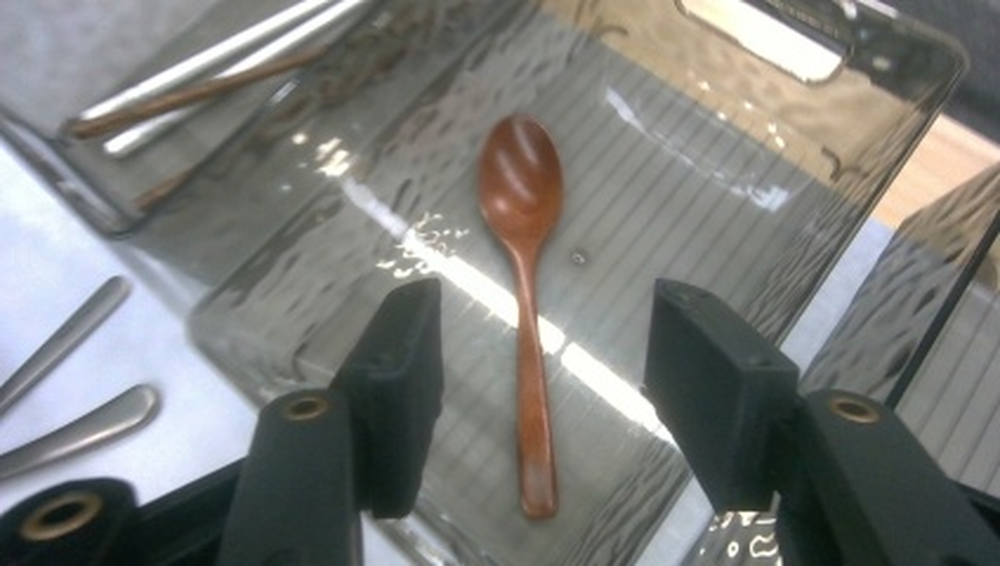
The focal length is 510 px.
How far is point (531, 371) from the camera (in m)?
0.224
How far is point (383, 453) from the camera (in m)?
0.072
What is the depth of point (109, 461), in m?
0.228
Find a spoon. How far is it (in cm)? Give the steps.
Pixel: (520, 159)
Endpoints: (521, 116), (521, 482)
Size in the image = 482 - 116 = 366 px
True size: about 16.6 cm
Distance = focal length * true size / size in the image = 510 * 16.6 / 366 = 23.1 cm
